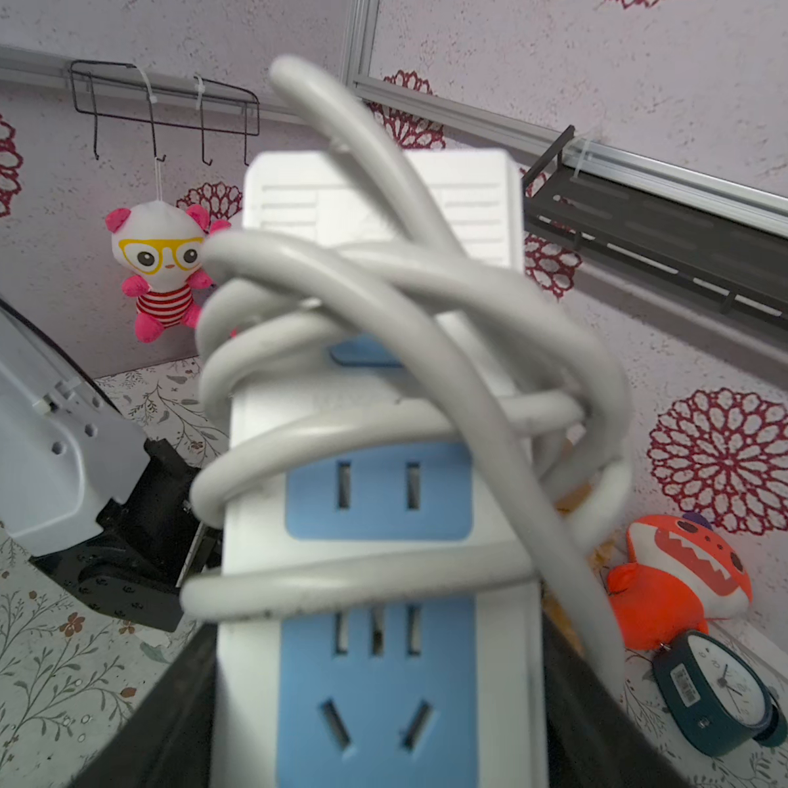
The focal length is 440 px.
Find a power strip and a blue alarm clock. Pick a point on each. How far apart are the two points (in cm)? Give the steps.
Power strip: pixel (398, 693), depth ≈ 7.0 cm
Blue alarm clock: pixel (718, 699), depth ≈ 41.1 cm
Offset across the image ≈ 38.8 cm
Depth offset = 41.1 − 7.0 = 34.1 cm
Straight-line distance = √(offset across the image² + depth offset²) = √(38.8² + 34.1²) = 51.7 cm
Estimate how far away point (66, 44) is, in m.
0.52
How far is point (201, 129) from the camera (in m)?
0.65
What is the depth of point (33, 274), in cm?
61.0
